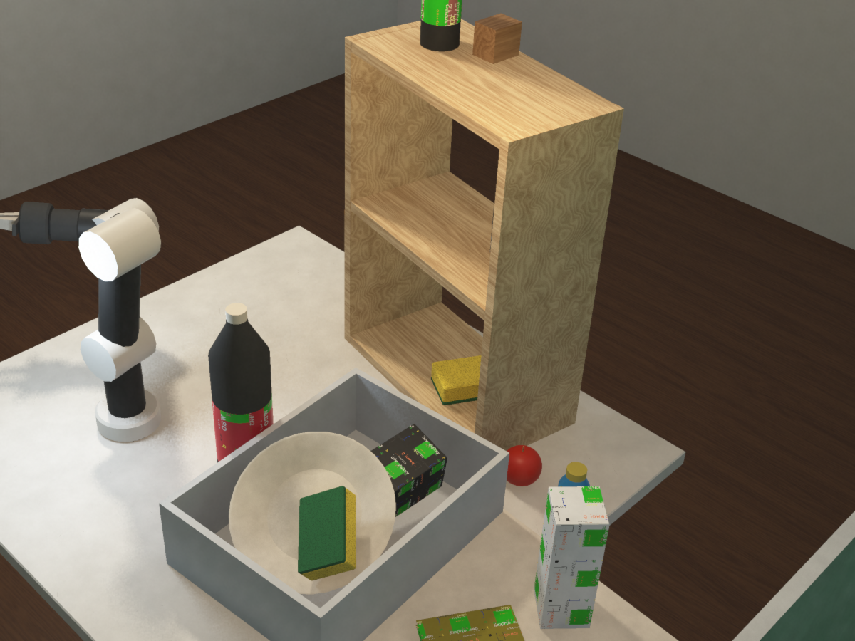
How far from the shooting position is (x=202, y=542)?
152.6 cm

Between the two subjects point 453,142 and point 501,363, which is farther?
point 453,142

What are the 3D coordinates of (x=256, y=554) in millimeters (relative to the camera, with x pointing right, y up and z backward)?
(-231, -317, -1555)

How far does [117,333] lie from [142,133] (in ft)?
8.330

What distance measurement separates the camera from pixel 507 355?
171.2 centimetres

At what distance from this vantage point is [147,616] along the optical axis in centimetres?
155.2

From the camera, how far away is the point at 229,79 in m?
4.289

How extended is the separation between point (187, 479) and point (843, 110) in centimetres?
263.7

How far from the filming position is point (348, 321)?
6.698ft

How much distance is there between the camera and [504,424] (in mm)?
1797

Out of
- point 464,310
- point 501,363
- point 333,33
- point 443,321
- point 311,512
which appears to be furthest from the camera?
point 333,33

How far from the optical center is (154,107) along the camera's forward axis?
4090mm

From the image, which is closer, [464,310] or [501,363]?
[501,363]

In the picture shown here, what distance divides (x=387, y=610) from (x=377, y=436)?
0.354m

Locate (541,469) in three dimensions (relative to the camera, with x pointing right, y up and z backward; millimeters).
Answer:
(177, -231, -1777)

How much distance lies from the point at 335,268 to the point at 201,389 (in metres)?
0.436

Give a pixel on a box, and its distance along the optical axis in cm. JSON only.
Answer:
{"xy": [570, 556], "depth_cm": 148.0}

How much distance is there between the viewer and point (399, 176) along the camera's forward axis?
6.334 feet

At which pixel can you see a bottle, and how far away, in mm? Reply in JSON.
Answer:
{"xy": [239, 382], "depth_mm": 1627}
